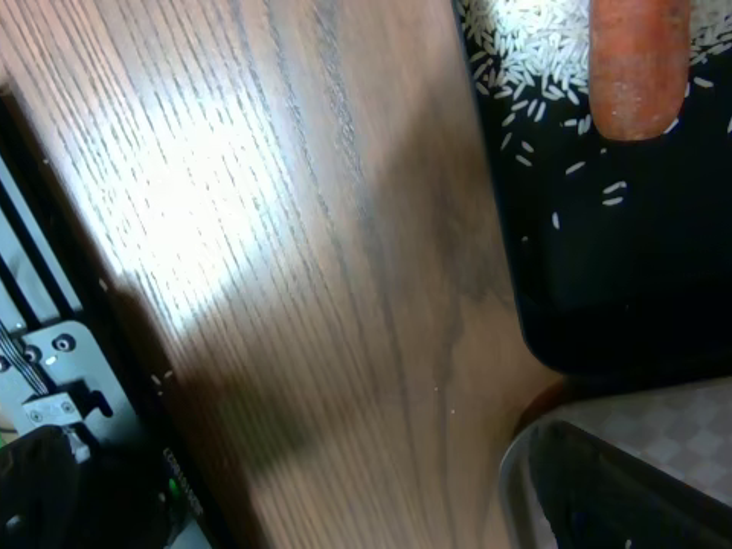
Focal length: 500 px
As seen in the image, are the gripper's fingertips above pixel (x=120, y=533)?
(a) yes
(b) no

(a)

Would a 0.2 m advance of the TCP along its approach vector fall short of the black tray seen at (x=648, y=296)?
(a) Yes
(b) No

(b)

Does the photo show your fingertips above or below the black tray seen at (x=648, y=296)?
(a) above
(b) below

(b)

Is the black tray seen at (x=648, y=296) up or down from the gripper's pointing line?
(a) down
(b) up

(a)

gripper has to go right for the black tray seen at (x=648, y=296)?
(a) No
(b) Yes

(b)

